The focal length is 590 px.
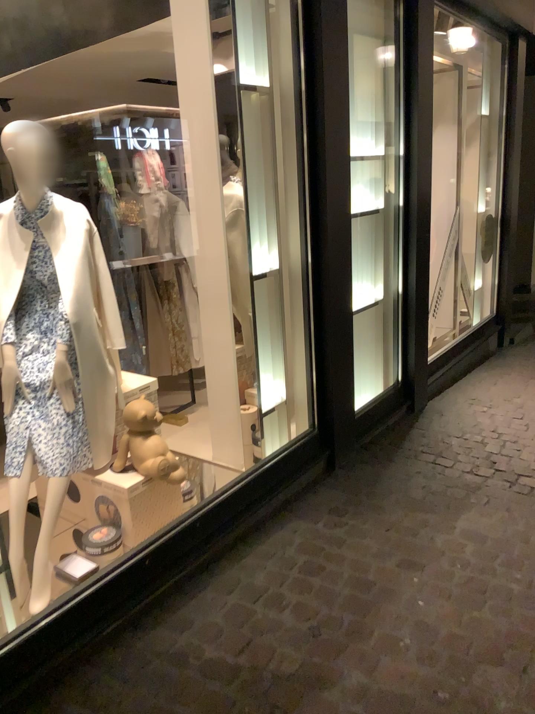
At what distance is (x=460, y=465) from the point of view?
304cm

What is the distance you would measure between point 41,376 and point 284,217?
1293 mm

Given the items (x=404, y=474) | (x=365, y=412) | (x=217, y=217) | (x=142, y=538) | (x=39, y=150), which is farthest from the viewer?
(x=365, y=412)

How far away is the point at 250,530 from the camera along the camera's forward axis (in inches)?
96.5

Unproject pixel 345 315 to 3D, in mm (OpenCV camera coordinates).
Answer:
(380, -163, 2834)

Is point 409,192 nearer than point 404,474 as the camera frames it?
No

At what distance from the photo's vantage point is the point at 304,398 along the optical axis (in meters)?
2.94

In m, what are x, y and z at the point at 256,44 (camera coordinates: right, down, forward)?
(-0.04, -1.37, 2.66)

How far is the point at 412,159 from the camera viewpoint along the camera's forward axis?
3387mm

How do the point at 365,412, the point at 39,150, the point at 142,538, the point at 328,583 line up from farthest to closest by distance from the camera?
the point at 365,412, the point at 142,538, the point at 39,150, the point at 328,583

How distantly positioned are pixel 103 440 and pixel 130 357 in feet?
2.93

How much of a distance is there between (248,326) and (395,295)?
1.02 metres

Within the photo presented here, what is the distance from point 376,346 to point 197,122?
1.60 m

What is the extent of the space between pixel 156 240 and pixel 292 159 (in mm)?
1429

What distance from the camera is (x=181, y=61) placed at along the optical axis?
291 cm

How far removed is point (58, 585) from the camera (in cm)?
209

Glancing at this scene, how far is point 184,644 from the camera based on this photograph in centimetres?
185

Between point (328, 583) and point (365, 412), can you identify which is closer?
point (328, 583)

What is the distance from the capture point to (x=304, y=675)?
5.63 feet

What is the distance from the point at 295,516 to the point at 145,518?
65 cm

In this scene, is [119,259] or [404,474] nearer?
[404,474]

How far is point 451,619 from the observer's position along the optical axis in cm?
193

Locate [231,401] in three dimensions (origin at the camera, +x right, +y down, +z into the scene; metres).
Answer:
(-0.20, 0.30, 3.36)
